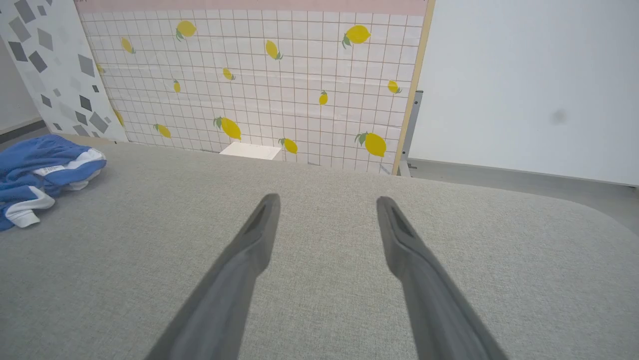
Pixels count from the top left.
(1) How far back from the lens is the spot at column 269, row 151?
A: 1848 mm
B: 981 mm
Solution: B
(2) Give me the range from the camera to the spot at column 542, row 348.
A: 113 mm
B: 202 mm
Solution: B
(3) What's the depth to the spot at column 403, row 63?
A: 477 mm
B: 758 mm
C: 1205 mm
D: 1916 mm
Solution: B
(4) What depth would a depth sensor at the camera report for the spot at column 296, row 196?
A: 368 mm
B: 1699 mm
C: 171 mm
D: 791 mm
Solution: A
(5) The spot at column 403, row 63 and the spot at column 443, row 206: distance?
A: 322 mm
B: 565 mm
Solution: B
